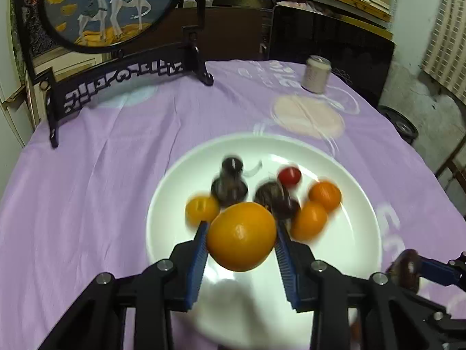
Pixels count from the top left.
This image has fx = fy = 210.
To approach the yellow fruit at [241, 233] from the side away from the dark brown wrinkled fruit at [403, 271], do I come in from the right or left, in the camera view?
left
Two claims: the dark brown wrinkled fruit at [403, 271] is to the left of the yellow fruit at [241, 233], or the dark brown wrinkled fruit at [403, 271] is to the right of the yellow fruit at [241, 233], from the camera's view. Which direction appears in the true claim: left or right?
right
